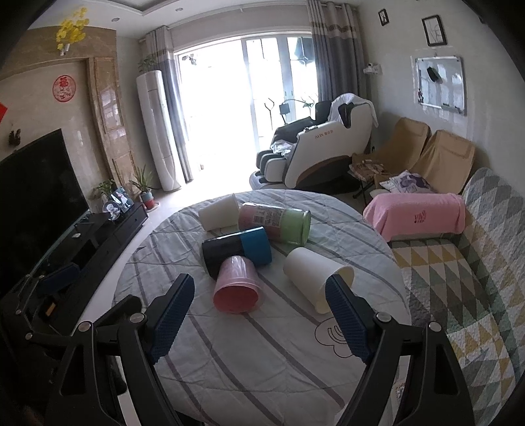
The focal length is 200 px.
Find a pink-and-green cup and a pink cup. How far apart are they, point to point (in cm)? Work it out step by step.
Pink-and-green cup: at (275, 222), depth ≈ 35.7 cm
Pink cup: at (237, 283), depth ≈ 24.1 cm
Offset across the image ≈ 9.5 cm
Depth offset = 35.7 − 24.1 = 11.6 cm
Straight-line distance = √(offset across the image² + depth offset²) = √(9.5² + 11.6²) = 15.0 cm
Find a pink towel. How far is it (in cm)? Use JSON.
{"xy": [417, 215], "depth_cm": 70.5}
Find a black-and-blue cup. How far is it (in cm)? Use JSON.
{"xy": [237, 250], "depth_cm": 30.9}
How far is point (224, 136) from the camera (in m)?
2.917
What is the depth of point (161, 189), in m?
2.693
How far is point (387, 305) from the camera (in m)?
0.234
